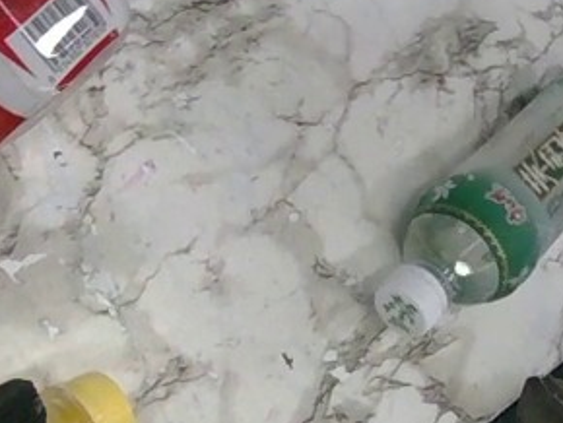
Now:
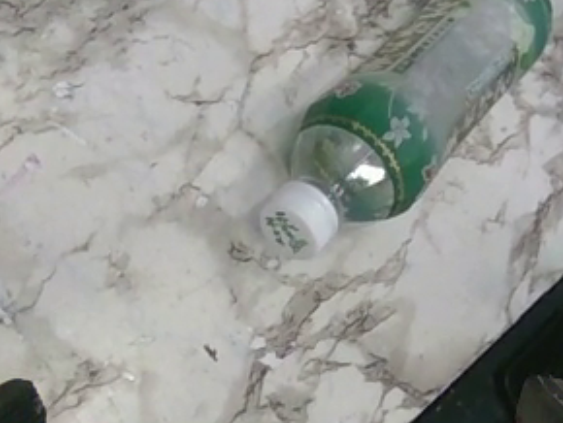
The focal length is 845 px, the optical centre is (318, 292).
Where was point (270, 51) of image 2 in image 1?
[368, 80]
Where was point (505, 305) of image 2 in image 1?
[557, 343]
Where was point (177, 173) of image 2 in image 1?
[274, 188]
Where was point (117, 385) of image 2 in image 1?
[202, 382]
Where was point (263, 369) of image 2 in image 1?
[332, 381]
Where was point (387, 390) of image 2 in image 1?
[441, 413]
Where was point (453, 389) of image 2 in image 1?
[501, 418]
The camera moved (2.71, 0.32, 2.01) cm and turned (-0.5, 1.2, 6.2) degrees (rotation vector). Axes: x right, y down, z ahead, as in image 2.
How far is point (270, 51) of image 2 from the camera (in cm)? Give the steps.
Same point in image 1: (368, 80)
Lens distortion: small
Without the rotation = (368, 80) rotated by (0.5, -1.2, -6.2) degrees = (327, 69)
Shift in x = 327 - 270 = 57 px
Pixels from centre = 327 - 318 = 9 px
Depth = (focal length * move right - pixels from centre * move ahead) / shift = (845 * 2.71 - 9 * 2.01) / 57 = (2289.95 - 18.09) / 57 = 2271.86 / 57 = 39.9 cm
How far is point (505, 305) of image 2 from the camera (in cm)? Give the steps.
Same point in image 1: (557, 343)
Lens distortion: small
Without the rotation = (557, 343) rotated by (0.5, -1.2, -6.2) degrees = (542, 310)
Shift in x = 542 - 505 = 37 px
Pixels from centre = 542 - 318 = 224 px
Depth = (focal length * move right - pixels from centre * move ahead) / shift = (845 * 2.71 - 224 * 2.01) / 37 = (2289.95 - 450.24) / 37 = 1839.71 / 37 = 49.7 cm
